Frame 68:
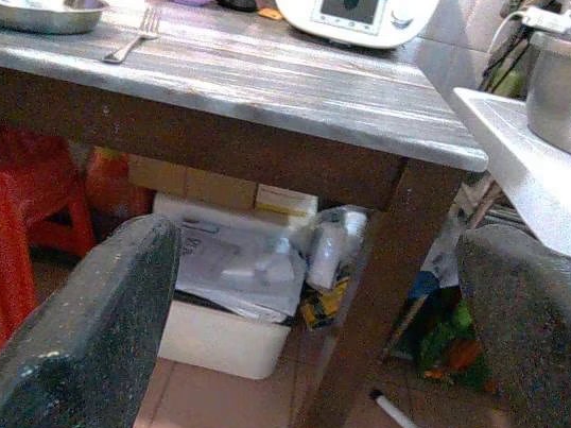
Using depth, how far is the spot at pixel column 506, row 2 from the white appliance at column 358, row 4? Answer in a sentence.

As the crow flies, the spot at pixel column 506, row 2 to the white appliance at column 358, row 4 is 348 mm.

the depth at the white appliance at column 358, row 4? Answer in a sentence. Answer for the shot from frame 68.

The z-distance from the camera to the white appliance at column 358, row 4 is 725 mm.

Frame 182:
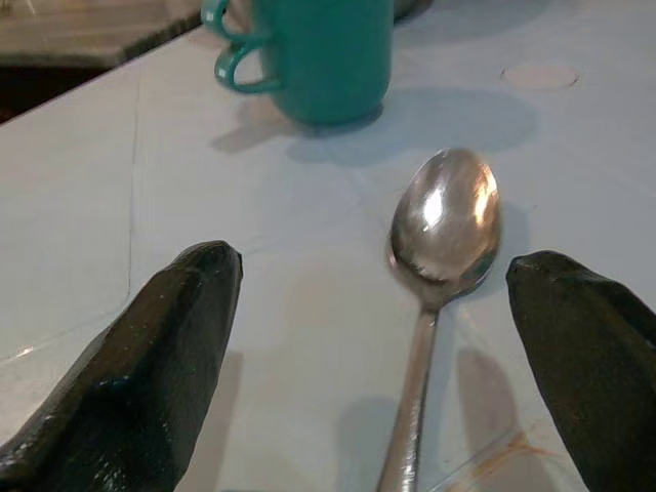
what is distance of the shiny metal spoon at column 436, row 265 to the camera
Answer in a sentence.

The range from the camera to the shiny metal spoon at column 436, row 265 is 142 mm.

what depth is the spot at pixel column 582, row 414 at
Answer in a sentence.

The distance from the camera to the spot at pixel column 582, row 414 comes out to 74 mm.

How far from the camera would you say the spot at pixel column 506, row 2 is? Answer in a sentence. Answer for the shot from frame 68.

The picture puts the spot at pixel column 506, row 2 at a depth of 861 mm.

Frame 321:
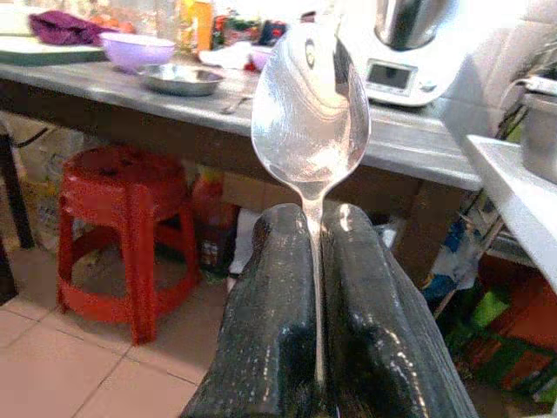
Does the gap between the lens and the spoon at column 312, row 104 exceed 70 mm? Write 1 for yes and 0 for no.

1

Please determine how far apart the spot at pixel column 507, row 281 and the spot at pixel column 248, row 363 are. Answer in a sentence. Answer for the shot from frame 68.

The direct distance between the spot at pixel column 507, row 281 and the spot at pixel column 248, row 363 works out to 922 mm.

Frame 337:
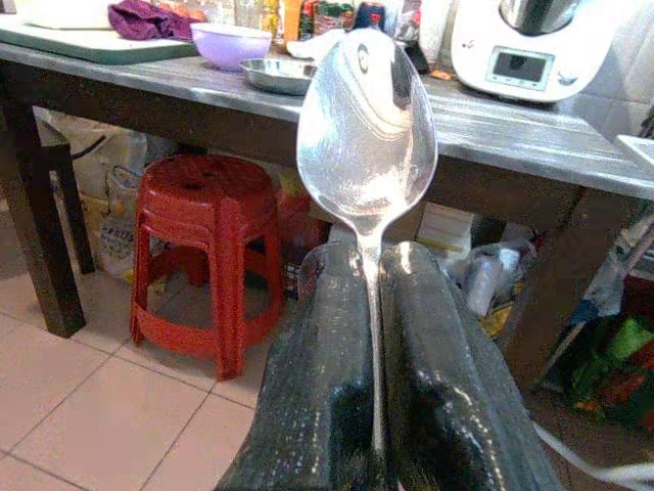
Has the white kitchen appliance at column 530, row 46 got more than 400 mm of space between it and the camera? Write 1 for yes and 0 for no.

1

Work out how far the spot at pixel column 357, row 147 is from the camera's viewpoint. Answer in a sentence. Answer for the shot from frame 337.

The spot at pixel column 357, row 147 lies at roughly 120 mm from the camera.

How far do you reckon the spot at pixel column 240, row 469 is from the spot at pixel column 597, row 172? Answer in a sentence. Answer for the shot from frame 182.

The spot at pixel column 240, row 469 and the spot at pixel column 597, row 172 are 192 mm apart.

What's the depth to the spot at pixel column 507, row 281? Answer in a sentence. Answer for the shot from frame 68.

The range from the camera to the spot at pixel column 507, row 281 is 81 mm.

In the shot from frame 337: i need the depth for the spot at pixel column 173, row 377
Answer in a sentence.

The distance from the camera to the spot at pixel column 173, row 377 is 1011 mm.

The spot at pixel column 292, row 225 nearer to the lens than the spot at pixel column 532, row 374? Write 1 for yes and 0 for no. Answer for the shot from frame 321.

1

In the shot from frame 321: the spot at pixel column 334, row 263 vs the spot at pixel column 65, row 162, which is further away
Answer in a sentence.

Of the spot at pixel column 334, row 263 and the spot at pixel column 65, row 162, the one with the larger depth is the spot at pixel column 65, row 162.

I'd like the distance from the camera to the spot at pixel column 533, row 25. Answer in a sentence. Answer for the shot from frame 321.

Looking through the camera, the spot at pixel column 533, row 25 is about 933 mm away.

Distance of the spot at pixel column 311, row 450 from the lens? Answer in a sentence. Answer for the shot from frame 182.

The estimated depth of the spot at pixel column 311, row 450 from the camera is 111 mm.

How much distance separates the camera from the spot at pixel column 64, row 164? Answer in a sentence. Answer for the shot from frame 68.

The camera sees the spot at pixel column 64, row 164 at a depth of 790 mm.

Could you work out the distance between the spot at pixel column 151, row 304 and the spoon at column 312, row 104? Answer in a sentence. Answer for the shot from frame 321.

The estimated distance from the spoon at column 312, row 104 to the spot at pixel column 151, row 304 is 943 mm.

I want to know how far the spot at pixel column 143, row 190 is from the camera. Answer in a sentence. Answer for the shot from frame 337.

Measured from the camera, the spot at pixel column 143, row 190 is 881 mm away.

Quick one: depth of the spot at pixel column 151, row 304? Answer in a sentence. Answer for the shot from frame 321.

In camera coordinates, the spot at pixel column 151, row 304 has a depth of 941 mm.

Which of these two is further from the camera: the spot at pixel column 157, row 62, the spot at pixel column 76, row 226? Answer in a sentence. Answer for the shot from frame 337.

Of the pair the spot at pixel column 157, row 62 and the spot at pixel column 76, row 226, the one farther out is the spot at pixel column 76, row 226.

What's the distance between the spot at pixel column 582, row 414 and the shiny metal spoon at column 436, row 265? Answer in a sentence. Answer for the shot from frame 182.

A straight line from the spot at pixel column 582, row 414 to the shiny metal spoon at column 436, row 265 would be 72 mm long.

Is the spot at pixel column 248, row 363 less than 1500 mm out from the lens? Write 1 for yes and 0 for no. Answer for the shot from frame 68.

1

